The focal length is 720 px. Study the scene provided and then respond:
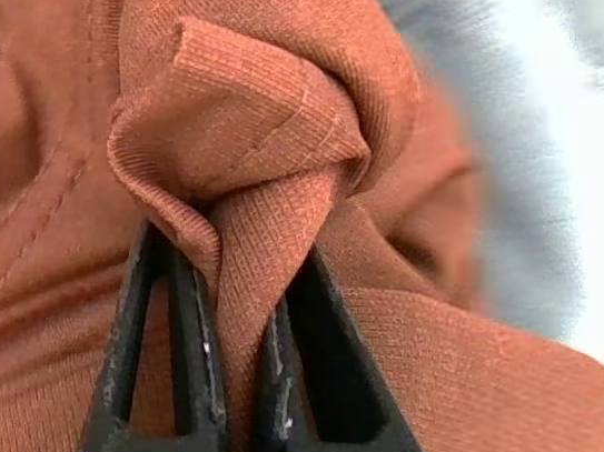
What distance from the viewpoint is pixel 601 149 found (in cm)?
22.7

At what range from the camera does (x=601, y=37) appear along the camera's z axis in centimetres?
23.1

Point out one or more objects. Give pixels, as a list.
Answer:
- orange garment (241, 109)

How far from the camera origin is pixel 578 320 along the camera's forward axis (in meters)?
0.236

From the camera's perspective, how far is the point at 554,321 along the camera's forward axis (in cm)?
23.7

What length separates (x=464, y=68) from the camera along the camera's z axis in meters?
0.213

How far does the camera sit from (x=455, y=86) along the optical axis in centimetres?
21.3

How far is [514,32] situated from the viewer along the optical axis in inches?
8.39
